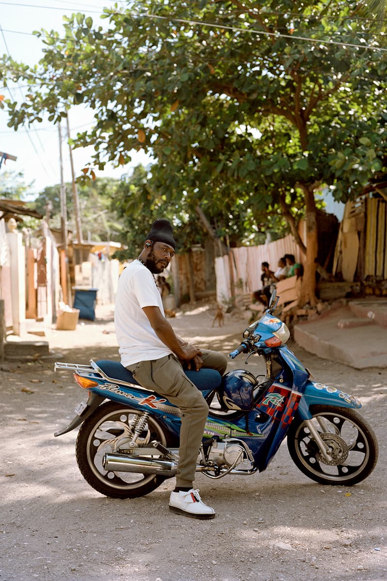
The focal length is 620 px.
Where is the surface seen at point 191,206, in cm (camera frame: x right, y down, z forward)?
(-4, -187, 1396)

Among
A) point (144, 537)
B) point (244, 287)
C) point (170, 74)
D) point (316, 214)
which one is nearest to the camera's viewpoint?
point (144, 537)

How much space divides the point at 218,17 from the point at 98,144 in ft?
9.41

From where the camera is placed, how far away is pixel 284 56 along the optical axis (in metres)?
9.22

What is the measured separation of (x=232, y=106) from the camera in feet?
35.4

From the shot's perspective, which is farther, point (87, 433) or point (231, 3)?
point (231, 3)

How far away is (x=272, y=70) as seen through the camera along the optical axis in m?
10.7

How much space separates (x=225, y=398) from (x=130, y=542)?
108cm

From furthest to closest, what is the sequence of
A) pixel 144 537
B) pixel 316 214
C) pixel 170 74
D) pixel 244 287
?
pixel 244 287, pixel 316 214, pixel 170 74, pixel 144 537

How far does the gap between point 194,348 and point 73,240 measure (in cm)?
2669

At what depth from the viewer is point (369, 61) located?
9141mm

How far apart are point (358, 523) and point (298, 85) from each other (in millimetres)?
8802

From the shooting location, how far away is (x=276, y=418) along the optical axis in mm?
4020

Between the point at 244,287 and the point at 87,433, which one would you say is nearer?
the point at 87,433

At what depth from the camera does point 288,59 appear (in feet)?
30.5

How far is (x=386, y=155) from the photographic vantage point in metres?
11.4

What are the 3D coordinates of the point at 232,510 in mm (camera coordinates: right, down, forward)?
(239, 1332, 3785)

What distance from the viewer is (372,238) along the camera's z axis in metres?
13.3

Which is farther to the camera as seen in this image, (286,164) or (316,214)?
(316,214)

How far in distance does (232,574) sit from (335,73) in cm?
879

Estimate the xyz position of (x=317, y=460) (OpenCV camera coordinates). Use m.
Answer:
(0.83, 1.13, 4.17)

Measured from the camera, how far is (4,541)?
11.0 ft

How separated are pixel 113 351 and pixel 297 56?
21.8ft
